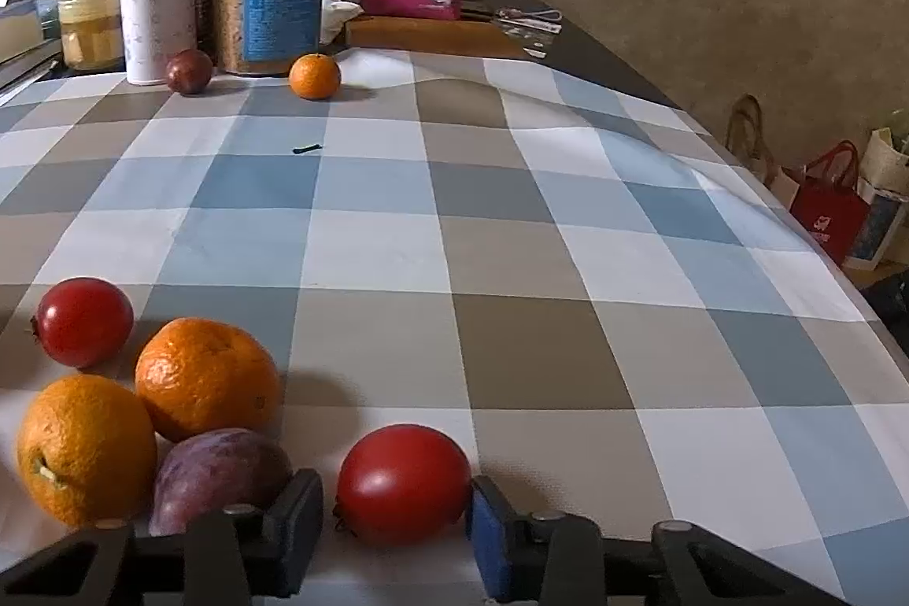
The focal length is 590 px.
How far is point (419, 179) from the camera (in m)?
0.319
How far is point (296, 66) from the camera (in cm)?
39.0
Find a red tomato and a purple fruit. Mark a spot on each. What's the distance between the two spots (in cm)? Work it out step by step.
Red tomato: pixel (404, 483), depth ~ 12.6 cm
Purple fruit: pixel (217, 475), depth ~ 13.6 cm
Difference across the image ~ 4.5 cm
Depth difference = 13.6 - 12.6 = 1.0 cm
Straight-line distance = sqrt(difference across the image**2 + depth difference**2) = sqrt(4.5**2 + 1.0**2) = 4.6 cm
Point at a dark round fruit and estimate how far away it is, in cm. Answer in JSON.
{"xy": [190, 72], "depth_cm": 38.5}
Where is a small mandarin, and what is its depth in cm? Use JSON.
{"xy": [315, 75], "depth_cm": 38.6}
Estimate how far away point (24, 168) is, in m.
0.310
